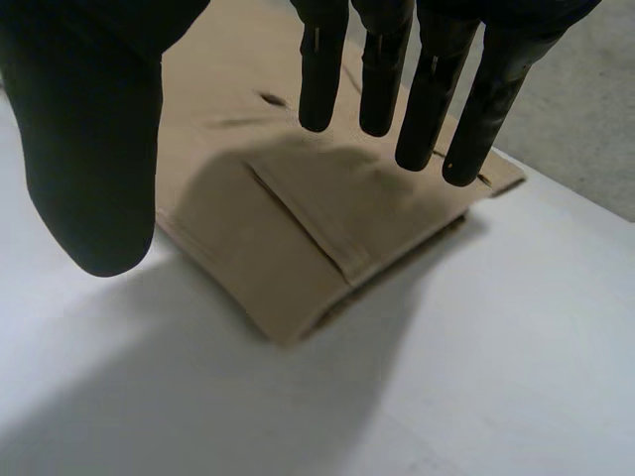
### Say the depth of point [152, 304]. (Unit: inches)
10.1 in

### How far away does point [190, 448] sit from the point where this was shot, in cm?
20.8 cm

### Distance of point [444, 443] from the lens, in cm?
24.2 cm

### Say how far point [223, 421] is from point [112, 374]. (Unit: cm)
7.0 cm

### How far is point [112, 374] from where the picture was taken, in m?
0.223 m

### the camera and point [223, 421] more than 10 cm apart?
Yes

